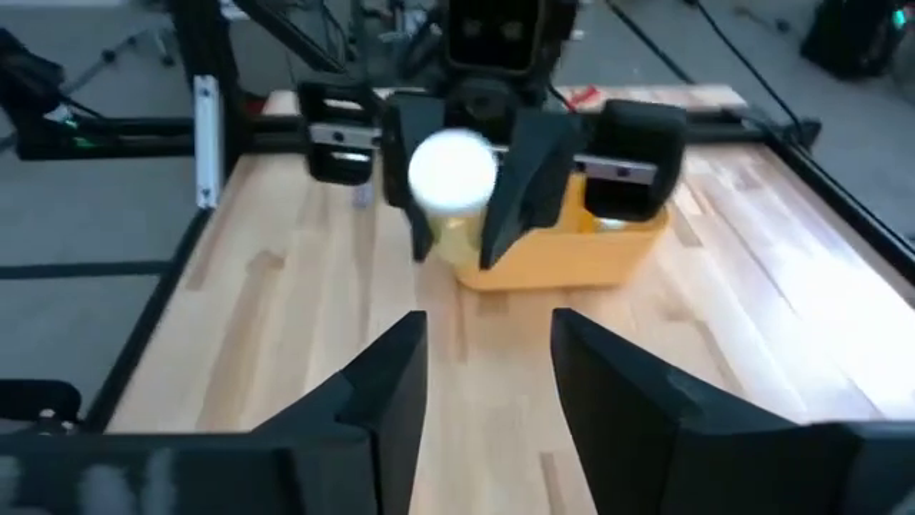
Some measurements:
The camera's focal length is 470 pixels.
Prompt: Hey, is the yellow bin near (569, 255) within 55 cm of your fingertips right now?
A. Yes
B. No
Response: A. Yes

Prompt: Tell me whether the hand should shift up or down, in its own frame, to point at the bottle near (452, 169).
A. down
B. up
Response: B. up

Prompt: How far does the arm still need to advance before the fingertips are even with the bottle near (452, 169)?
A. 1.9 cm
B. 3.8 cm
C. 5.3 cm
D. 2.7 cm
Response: B. 3.8 cm

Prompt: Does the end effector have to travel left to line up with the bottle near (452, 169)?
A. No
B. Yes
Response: B. Yes

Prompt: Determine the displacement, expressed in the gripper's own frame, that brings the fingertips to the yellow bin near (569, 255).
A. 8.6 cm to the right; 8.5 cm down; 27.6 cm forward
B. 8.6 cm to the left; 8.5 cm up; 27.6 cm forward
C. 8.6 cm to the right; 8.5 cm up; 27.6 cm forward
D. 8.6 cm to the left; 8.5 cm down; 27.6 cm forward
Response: A. 8.6 cm to the right; 8.5 cm down; 27.6 cm forward

